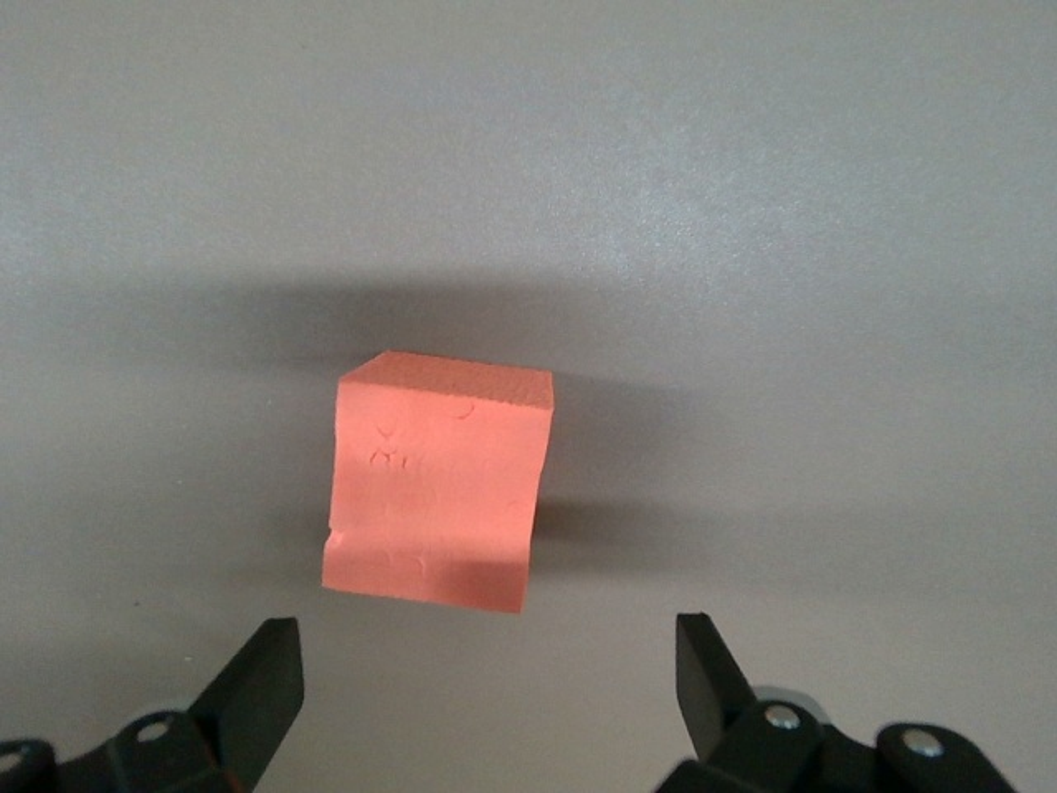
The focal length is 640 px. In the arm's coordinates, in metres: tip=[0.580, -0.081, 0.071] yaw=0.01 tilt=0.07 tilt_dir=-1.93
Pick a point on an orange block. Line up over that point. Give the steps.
Orange block: at (435, 484)
Going straight down, the gripper lands at: (496, 589)
Offset right in the image ≈ -0.017 m
Offset up in the image ≈ 0.031 m
Image right, in the arm's axes = (cos(yaw), sin(yaw)) = (cos(0.01), sin(0.01)) = (1.000, 0.010)
Image up, in the arm's axes = (-sin(yaw), cos(yaw)) = (-0.010, 1.000)
Move = offset right × image right + offset up × image up = -0.017 × (1.000, 0.010) + 0.031 × (-0.010, 1.000) = (-0.017, 0.031) m
Target = tip + move = (0.580, -0.081) + (-0.017, 0.031) = (0.563, -0.050) m
Length of the move = √((-0.017)² + 0.031²) = 0.035 m
Lined up before moving (within 0.02 m)? 0.035 ≥ 0.02, so no
